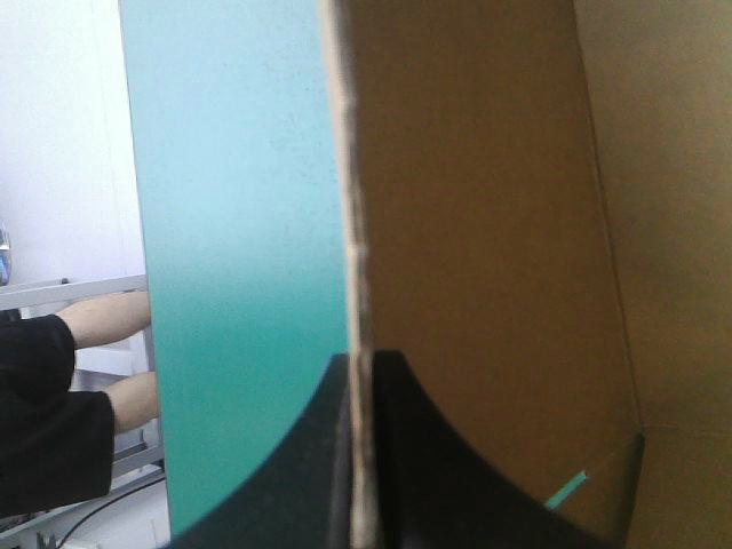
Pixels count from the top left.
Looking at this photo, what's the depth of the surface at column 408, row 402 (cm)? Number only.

9.3

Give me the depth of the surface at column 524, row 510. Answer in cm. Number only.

6.4

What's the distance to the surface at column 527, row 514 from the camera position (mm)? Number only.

63

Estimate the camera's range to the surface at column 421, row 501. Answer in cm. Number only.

6.7

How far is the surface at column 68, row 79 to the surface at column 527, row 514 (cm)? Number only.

241.1

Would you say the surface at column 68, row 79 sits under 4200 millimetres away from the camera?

yes

